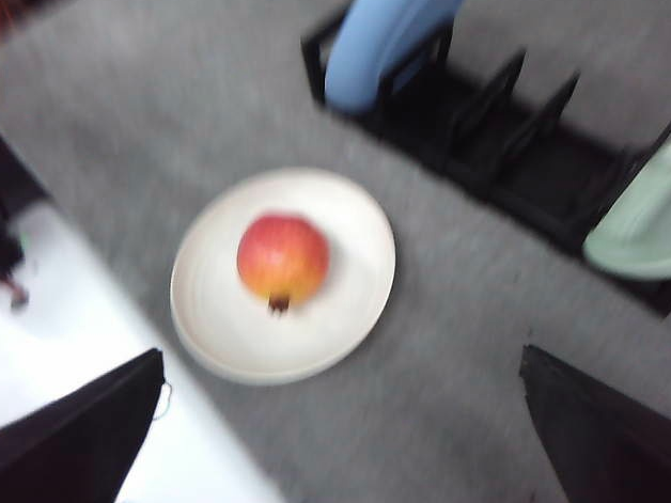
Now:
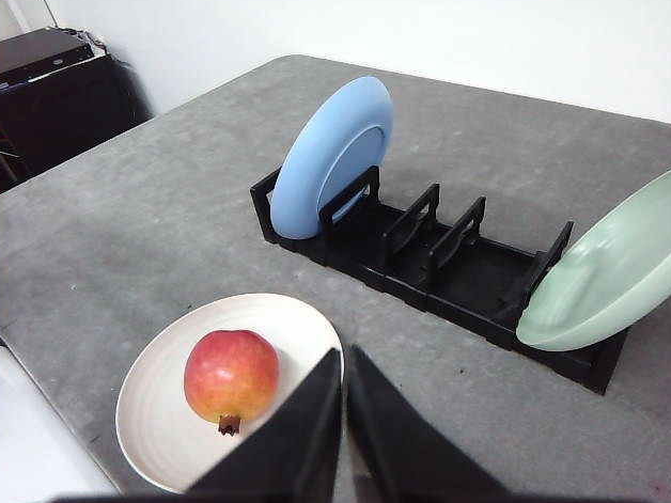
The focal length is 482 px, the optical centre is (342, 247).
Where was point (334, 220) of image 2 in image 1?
[395, 89]
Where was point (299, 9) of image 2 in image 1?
out of view
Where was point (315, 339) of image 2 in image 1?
[366, 227]
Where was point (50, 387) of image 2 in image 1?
[105, 251]
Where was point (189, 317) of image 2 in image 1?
[236, 193]
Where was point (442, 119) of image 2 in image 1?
out of view
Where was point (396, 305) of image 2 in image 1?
[454, 198]
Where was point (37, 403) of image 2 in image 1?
[94, 265]
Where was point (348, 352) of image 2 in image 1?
[400, 244]
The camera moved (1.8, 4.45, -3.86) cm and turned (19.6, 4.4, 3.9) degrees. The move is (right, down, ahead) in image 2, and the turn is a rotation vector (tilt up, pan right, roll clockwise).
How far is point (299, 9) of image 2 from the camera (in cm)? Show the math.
Match in image 1: out of view, so can't triangulate
Depth ≈ 101.3 cm
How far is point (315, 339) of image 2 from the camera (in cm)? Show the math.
Match in image 1: (366, 227)
Lens distortion: small
Corrected for the turn = (366, 227) rotated by (-19.6, -4.4, -3.9) degrees = (333, 396)
Disparity in y = 396 − 339 = 57 px
Pixels from centre = 396 − 247 = 149 px
Depth = (focal length × move down − pixels from centre × move ahead) ÷ disparity = (482 × 4.45 − 149 × (-3.86)) ÷ 57 = (2144.9 − (-575.14)) ÷ 57 = 2720.04 ÷ 57 = 47.7 cm
